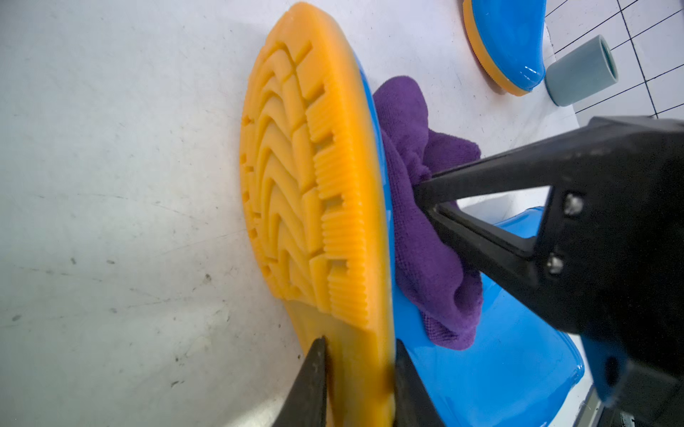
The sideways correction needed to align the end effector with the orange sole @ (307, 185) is 0.5 in left.
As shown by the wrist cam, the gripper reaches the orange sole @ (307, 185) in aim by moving up.
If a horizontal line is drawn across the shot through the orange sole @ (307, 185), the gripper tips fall below it.
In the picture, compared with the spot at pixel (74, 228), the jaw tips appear lower.
